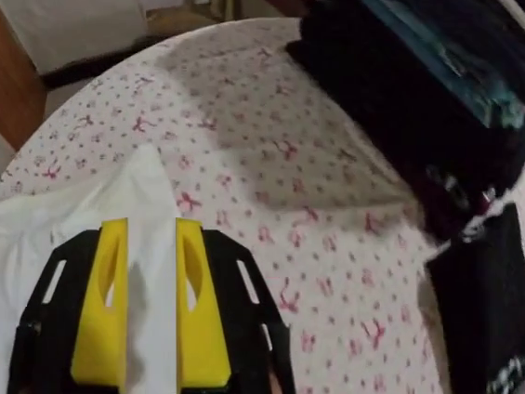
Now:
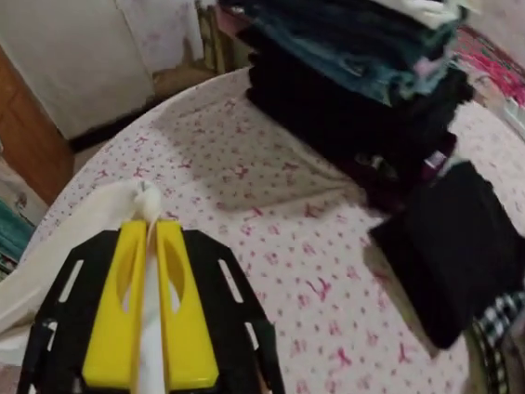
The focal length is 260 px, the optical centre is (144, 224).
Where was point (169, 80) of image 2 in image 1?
[168, 20]
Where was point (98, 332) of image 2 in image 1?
moved
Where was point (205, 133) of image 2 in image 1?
[234, 85]
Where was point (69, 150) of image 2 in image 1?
[41, 86]
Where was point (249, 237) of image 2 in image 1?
[299, 250]
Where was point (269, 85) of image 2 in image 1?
[325, 47]
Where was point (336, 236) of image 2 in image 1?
[395, 264]
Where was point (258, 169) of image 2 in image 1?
[308, 150]
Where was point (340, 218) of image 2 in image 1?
[400, 241]
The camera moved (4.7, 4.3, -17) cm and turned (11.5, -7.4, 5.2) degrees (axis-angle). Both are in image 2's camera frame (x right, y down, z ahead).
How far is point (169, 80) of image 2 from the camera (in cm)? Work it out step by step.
Same point in image 1: (168, 20)
Lens distortion: too large to triangulate
Depth by eye ≈ 166.2 cm
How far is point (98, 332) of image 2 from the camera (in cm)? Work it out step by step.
Same point in image 1: it moved, so can't triangulate
Depth by eye ≈ 7.0 cm
